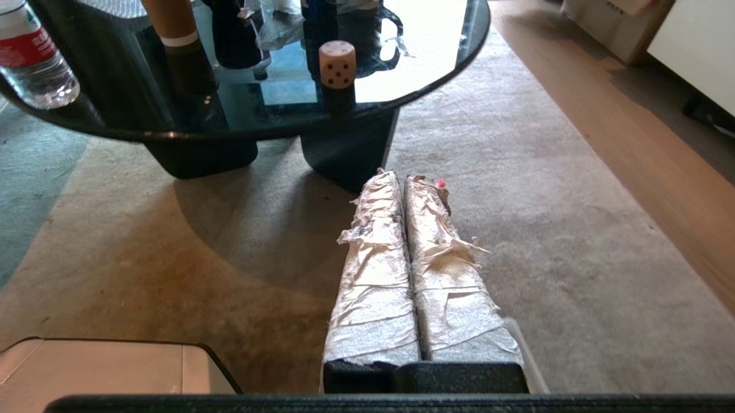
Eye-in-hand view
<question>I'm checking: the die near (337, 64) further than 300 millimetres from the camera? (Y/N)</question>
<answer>Y</answer>
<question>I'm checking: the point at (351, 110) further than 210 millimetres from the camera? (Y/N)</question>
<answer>Y</answer>
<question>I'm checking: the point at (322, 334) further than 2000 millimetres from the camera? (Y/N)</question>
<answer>N</answer>
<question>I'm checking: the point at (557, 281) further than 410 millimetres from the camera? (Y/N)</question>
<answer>Y</answer>
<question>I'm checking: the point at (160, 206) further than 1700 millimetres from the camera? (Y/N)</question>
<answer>N</answer>
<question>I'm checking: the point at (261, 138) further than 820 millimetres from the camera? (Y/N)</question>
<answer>N</answer>
